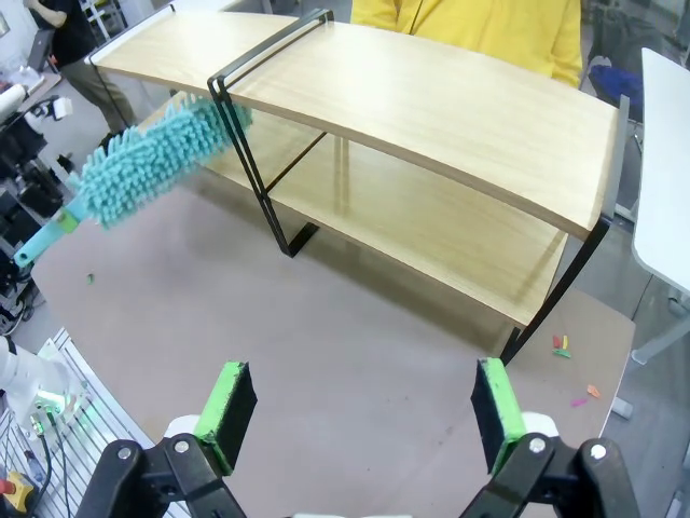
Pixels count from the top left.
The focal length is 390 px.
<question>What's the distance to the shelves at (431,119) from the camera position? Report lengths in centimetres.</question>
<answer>30cm</answer>
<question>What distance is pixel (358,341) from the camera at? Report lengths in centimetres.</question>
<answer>55cm</answer>
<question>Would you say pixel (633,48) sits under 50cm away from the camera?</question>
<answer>no</answer>
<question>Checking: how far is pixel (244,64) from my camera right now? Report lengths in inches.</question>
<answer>15in</answer>
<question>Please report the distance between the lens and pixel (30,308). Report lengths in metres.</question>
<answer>1.48m</answer>
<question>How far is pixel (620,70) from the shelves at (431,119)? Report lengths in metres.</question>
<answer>1.68m</answer>
